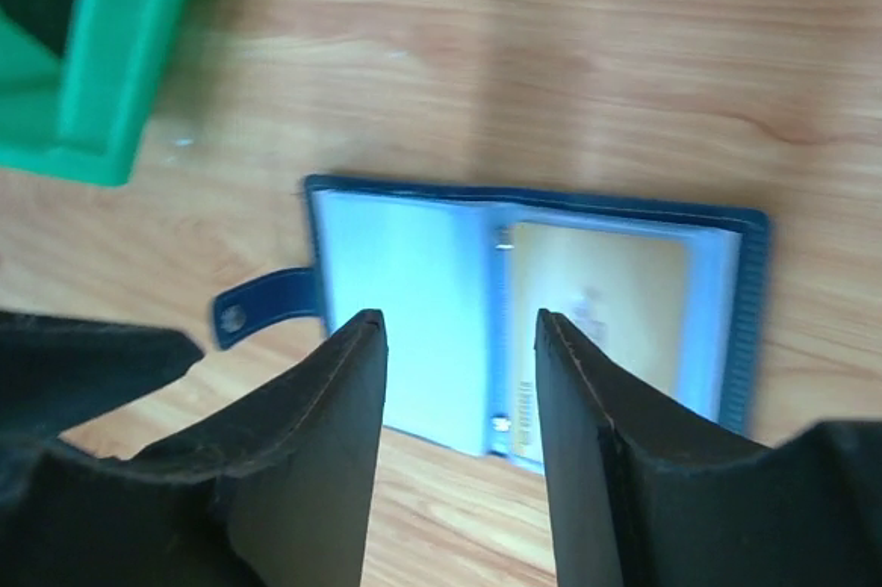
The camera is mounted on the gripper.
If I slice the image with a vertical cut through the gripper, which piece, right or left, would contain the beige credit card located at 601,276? right
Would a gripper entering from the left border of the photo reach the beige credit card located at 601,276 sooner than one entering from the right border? no
